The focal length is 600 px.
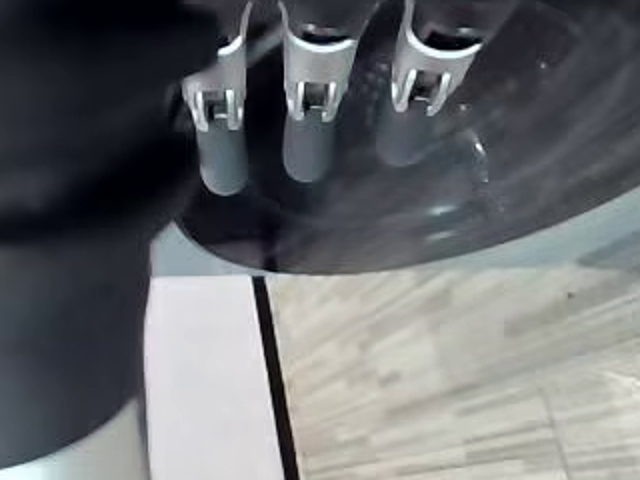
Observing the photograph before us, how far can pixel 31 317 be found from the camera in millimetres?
65

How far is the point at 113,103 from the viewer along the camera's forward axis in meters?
0.055

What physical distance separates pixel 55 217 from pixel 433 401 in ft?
3.997

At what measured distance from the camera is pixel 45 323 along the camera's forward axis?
2.63 inches

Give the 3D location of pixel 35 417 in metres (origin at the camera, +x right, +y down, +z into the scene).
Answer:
(-0.036, 0.022, 0.075)

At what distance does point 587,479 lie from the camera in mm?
885

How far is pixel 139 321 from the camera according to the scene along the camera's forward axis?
0.259 ft

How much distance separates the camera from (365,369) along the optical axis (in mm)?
1446

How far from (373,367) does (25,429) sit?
54.25 inches

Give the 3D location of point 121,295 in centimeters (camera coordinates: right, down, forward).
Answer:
(-2.4, 0.7, 7.1)

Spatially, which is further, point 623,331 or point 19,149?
point 623,331

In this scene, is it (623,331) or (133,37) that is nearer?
(133,37)

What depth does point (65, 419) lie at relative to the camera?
0.253ft

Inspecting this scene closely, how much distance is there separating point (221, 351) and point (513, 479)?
86.3 centimetres

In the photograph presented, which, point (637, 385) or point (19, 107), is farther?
point (637, 385)

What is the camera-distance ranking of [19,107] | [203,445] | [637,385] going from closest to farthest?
[19,107]
[637,385]
[203,445]

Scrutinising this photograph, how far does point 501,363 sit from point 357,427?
1.853ft

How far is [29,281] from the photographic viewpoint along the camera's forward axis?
0.204ft

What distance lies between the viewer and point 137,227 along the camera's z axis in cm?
6.6

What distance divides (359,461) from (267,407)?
30.2 cm

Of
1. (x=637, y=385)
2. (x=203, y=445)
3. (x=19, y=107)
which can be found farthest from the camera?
(x=203, y=445)

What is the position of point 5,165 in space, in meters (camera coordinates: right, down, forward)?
(-0.029, -0.007, 0.054)

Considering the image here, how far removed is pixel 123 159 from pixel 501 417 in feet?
3.510
